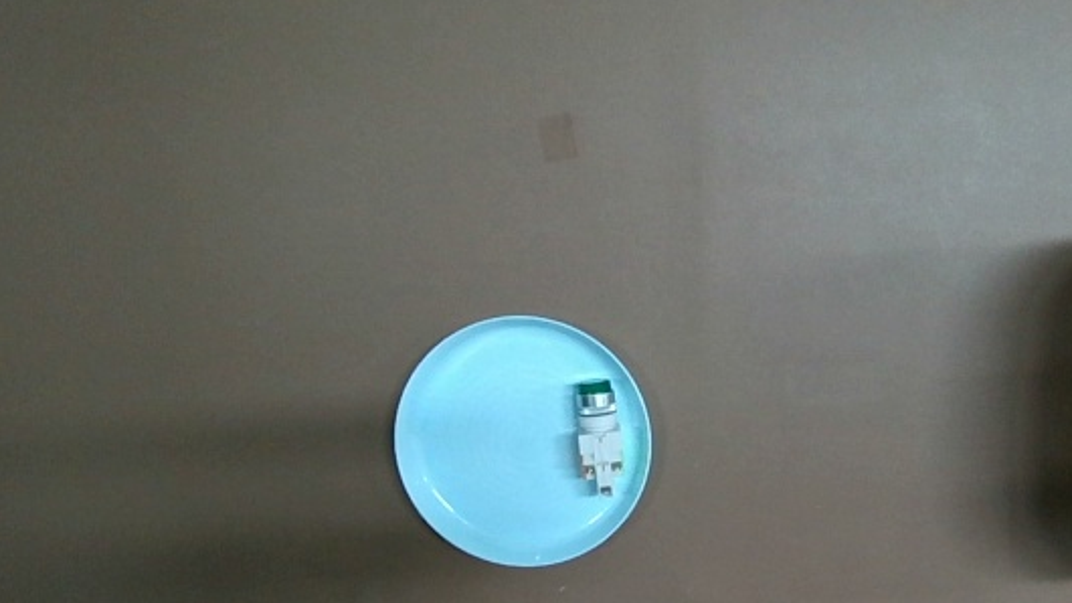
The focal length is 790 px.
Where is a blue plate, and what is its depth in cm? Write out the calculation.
Location: (488, 452)
Edges: (395, 441), (650, 441)
Size in the image = 650 - 395 = 255 px
Physical size ≈ 18.6 cm
Distance from the camera = focal length * physical size / size in the image = 790 * 18.6 / 255 = 57.6 cm
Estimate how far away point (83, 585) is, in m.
0.606
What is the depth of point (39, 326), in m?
0.568
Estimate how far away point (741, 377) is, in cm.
57.3
